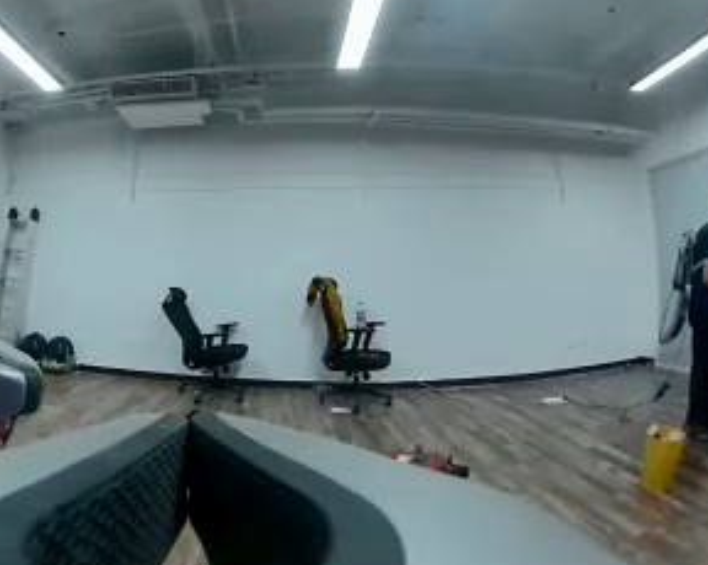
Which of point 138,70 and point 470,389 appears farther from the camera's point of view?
point 470,389

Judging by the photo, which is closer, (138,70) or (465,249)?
(138,70)

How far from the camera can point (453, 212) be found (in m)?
4.383

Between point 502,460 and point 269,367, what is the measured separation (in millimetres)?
2413

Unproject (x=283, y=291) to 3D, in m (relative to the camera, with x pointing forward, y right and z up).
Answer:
(4.021, -0.733, -0.099)

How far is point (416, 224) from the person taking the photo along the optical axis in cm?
429.9

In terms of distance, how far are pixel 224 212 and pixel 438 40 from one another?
307.4cm

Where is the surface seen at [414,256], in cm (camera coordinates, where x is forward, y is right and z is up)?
(429.6, 65.7, 27.4)

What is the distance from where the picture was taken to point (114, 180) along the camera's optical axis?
11.782 ft

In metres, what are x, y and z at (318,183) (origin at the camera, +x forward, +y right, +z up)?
(4.072, -0.353, 1.087)

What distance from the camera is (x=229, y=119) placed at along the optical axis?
384.9 cm

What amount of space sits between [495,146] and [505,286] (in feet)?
5.226

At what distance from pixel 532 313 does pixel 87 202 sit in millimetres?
5423

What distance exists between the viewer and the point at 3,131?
2984mm

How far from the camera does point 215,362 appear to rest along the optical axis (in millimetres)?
3541

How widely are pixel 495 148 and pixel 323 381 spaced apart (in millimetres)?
3302

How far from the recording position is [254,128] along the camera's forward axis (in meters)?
3.912

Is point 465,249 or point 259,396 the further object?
point 465,249

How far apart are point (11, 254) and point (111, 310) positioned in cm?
162.8

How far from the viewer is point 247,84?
3.328 m

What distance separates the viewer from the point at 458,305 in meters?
4.411
